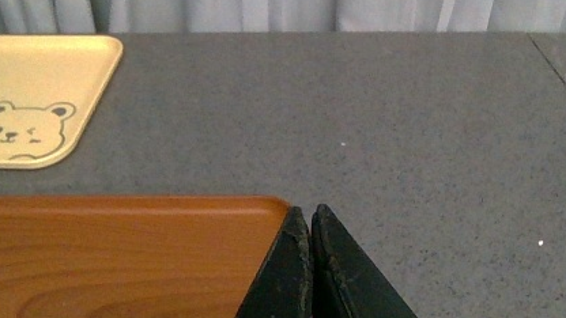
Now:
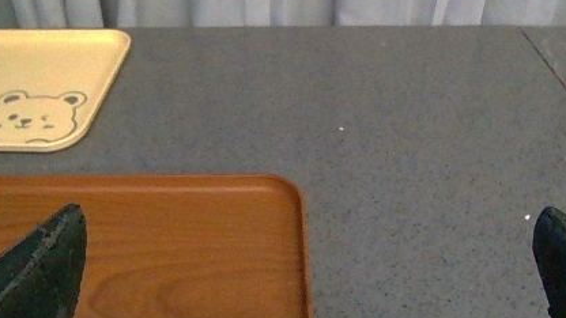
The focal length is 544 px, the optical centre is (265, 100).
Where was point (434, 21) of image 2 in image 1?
[439, 26]
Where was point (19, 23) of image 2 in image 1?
[7, 28]
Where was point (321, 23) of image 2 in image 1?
[321, 29]
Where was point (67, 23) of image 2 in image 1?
[57, 28]
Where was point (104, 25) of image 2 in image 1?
[95, 30]
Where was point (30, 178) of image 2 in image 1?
[14, 199]
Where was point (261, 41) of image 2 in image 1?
[259, 48]
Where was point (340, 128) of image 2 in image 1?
[342, 143]
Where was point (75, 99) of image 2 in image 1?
[63, 111]
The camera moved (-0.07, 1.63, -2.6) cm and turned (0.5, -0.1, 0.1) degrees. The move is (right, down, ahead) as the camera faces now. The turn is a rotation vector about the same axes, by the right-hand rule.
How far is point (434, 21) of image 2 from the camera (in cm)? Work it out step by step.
In image 1: (439, 26)
Lens distortion: small
Without the rotation = (439, 26) rotated by (-0.5, 0.1, -0.1) degrees = (440, 30)
Parallax in y = 30 − 21 = 9 px, too small to triangulate
Estimated depth ≈ 68.3 cm
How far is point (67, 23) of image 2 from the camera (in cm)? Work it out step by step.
In image 1: (57, 28)
Lens distortion: small
Without the rotation = (57, 28) rotated by (-0.5, 0.1, -0.1) degrees = (58, 33)
Parallax in y = 33 − 23 = 10 px
Pixels from centre = 33 − 100 = -67 px
Depth = (focal length × move down − pixels from centre × move ahead) ÷ parallax = (544 × 1.63 − (-67) × (-2.6)) ÷ 10 = (886.72 − 174.2) ÷ 10 = 712.52 ÷ 10 = 71.3 cm
